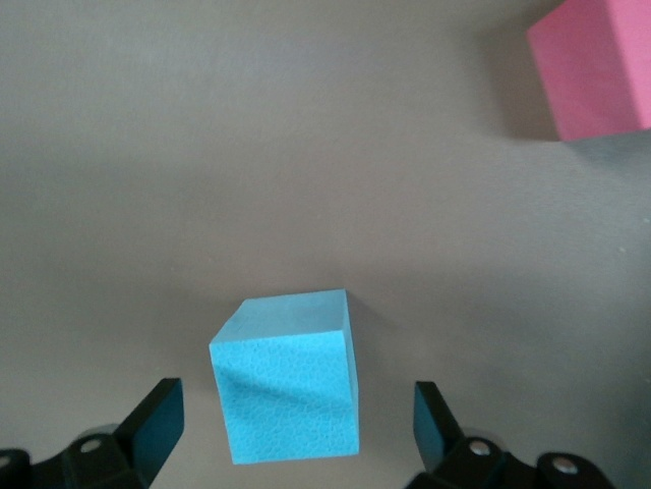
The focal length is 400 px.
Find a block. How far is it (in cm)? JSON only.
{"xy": [281, 356], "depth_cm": 16.3}
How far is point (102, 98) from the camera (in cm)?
20.8
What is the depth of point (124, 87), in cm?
20.7
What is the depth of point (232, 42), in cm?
20.1
